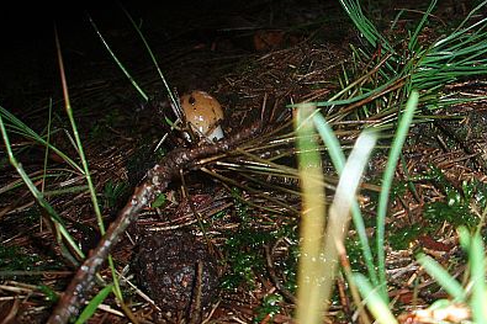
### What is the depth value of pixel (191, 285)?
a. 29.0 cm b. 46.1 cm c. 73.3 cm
b

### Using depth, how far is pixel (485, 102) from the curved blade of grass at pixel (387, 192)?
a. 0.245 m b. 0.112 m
a

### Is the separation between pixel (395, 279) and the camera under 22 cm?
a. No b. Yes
a

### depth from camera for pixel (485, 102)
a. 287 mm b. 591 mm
b

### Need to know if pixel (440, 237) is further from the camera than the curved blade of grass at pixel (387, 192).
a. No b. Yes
b

